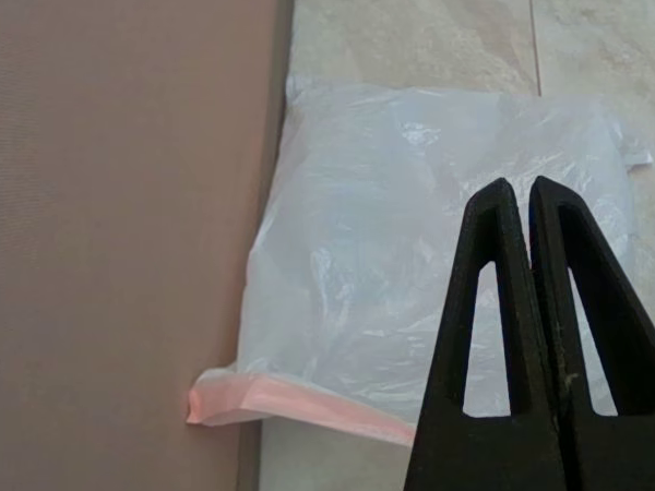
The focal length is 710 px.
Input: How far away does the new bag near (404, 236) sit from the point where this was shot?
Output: Approximately 63.8 centimetres.
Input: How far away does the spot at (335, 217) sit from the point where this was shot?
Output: Approximately 64.0 centimetres.
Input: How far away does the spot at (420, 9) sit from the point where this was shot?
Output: Approximately 91.1 centimetres.
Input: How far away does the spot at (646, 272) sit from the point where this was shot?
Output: Approximately 72.3 centimetres.
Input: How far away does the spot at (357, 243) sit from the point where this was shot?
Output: Approximately 62.3 centimetres.
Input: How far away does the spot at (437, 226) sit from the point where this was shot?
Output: Approximately 65.3 centimetres.
